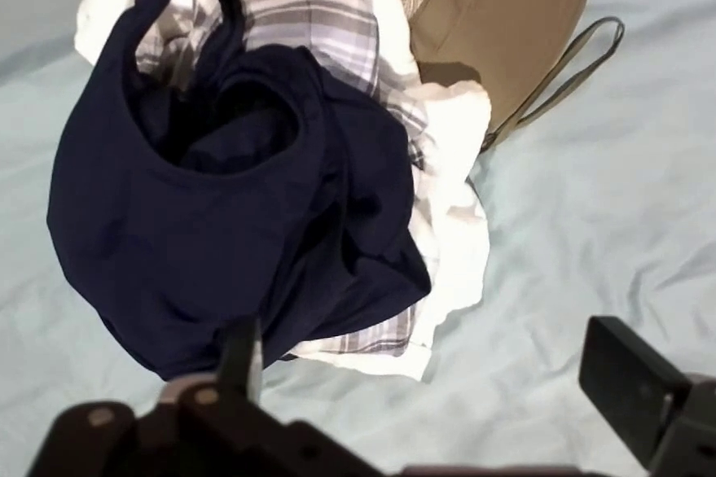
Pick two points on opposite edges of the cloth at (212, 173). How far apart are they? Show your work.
Actual size ~ 20.6 cm
Edge pixels: (49, 199), (407, 144)
Size in the image = sqrt((407 - 49)**2 + (199 - 144)**2) = 362 px
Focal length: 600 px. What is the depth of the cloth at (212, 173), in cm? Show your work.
Depth = focal length * actual size / size in the image = 600 * 20.6 / 362 = 34.1 cm
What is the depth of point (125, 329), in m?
0.353
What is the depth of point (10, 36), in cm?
51.2
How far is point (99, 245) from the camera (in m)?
0.330
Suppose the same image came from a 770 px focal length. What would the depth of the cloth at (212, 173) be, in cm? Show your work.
Depth = focal length * actual size / size in the image = 770 * 20.6 / 362 = 43.8 cm
